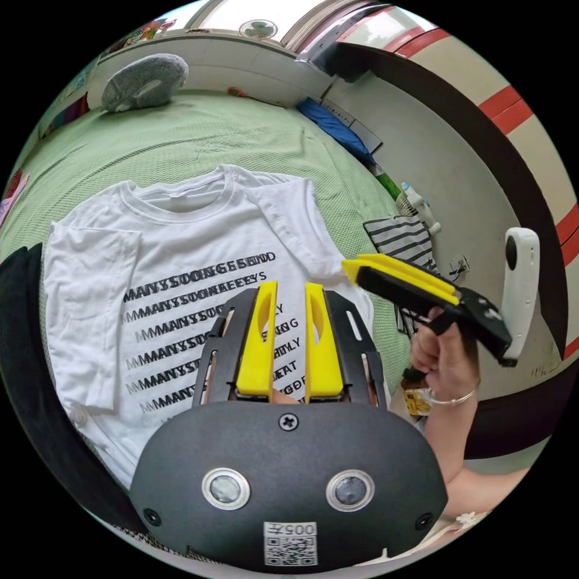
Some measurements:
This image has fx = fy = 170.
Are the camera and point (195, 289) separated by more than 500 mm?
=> No.
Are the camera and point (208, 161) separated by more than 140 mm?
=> Yes.
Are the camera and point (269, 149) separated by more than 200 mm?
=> Yes.
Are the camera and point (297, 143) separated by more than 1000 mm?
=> No.
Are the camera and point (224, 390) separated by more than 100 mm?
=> No.
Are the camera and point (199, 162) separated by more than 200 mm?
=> Yes.
